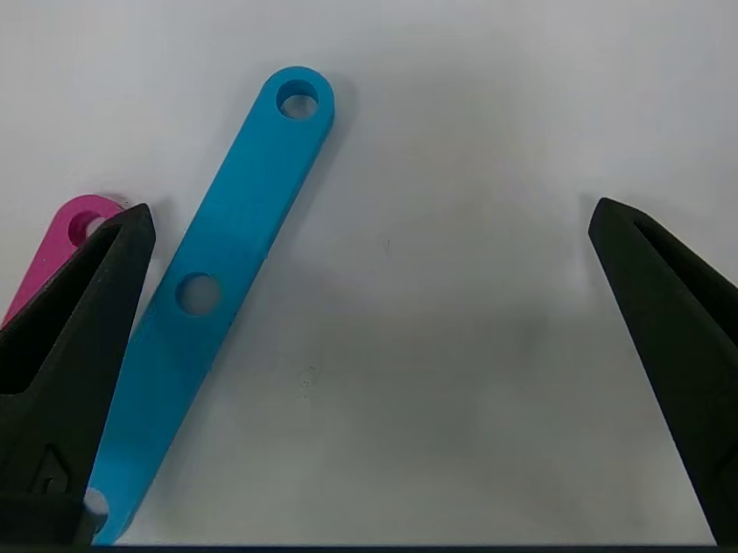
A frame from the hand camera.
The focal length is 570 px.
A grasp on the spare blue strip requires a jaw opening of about 0.7 in.
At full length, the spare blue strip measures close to 4.2 in.
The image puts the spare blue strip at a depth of 5.2 in.
